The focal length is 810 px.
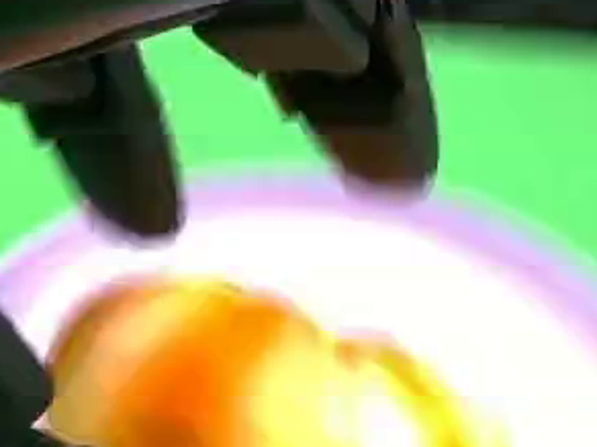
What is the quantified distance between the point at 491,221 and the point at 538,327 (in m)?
0.044

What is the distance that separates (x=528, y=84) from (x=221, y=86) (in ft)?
0.613

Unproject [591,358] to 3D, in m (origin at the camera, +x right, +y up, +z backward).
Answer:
(0.092, -0.042, -0.254)

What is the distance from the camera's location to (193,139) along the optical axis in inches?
15.07

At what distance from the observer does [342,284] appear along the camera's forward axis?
0.283 meters

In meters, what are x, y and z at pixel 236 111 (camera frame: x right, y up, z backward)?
(-0.032, 0.058, -0.415)

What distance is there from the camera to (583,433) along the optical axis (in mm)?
237

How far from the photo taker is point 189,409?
168 mm

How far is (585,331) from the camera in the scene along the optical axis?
26.0 cm

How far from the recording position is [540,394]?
24.8 cm

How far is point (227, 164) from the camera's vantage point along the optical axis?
1.198 feet

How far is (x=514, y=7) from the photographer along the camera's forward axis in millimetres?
930

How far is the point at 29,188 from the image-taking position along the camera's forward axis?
331mm

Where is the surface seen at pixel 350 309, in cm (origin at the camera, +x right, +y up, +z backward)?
(1.7, -2.9, -27.4)
